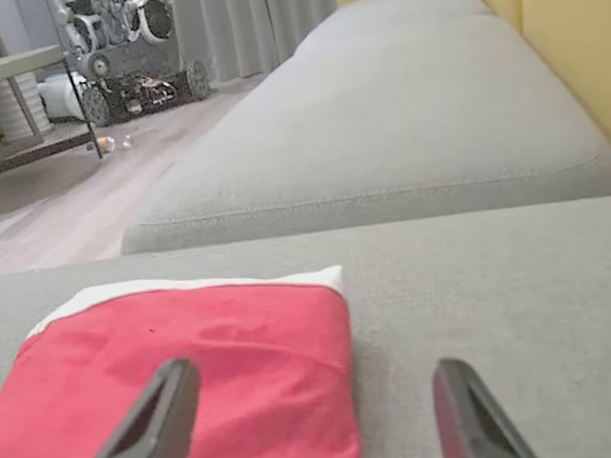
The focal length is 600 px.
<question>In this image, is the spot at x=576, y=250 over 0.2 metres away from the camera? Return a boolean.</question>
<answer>True</answer>
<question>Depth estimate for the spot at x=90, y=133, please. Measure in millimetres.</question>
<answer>2581 millimetres</answer>
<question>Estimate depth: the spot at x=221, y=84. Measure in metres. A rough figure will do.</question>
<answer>3.86 metres</answer>
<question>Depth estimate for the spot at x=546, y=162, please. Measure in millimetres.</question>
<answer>602 millimetres</answer>
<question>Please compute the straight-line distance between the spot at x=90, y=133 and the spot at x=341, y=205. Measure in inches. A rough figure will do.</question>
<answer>86 inches</answer>
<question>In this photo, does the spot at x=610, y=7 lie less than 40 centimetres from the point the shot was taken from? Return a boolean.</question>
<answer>False</answer>
